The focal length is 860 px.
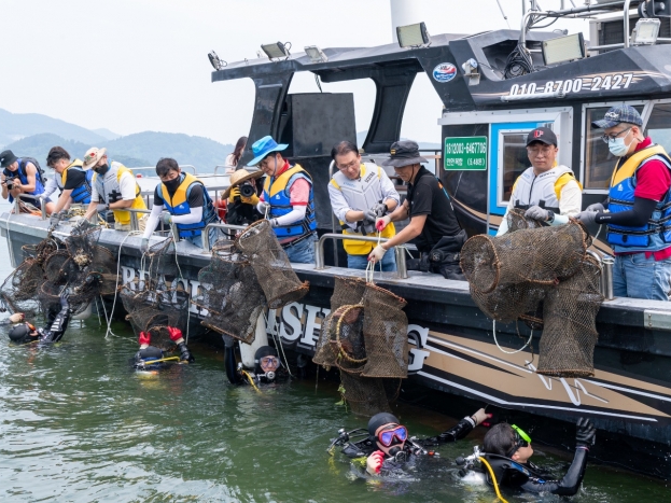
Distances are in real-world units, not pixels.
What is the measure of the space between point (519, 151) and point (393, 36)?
4.19 m

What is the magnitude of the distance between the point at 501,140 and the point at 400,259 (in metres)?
1.33

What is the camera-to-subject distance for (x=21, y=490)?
6119 millimetres

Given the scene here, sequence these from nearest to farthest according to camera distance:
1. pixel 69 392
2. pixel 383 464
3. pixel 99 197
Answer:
pixel 383 464
pixel 69 392
pixel 99 197

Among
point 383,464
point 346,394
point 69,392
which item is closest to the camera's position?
point 383,464

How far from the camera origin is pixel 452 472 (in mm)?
6012

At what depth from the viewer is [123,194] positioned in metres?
10.6

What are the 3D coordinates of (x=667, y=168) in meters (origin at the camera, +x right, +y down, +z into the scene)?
(2.12, -0.53, 5.50)

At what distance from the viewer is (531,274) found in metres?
5.33

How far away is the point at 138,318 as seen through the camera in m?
9.29

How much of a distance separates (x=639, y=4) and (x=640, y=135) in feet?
6.32

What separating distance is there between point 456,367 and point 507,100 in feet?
7.23

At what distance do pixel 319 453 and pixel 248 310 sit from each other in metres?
1.75

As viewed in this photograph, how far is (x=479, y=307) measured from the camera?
568cm

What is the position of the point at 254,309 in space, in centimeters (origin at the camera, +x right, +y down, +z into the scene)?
(-73, 53, 787)

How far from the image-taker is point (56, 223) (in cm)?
1139

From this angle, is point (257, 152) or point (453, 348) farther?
point (257, 152)

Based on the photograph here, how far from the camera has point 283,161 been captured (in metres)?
8.24

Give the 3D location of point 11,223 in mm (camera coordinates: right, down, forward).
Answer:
(-5245, -453, 14026)

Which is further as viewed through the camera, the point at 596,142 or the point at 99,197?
the point at 99,197

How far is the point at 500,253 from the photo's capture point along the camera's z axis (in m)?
5.36

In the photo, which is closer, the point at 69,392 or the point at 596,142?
the point at 596,142

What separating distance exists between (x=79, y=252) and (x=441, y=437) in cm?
570
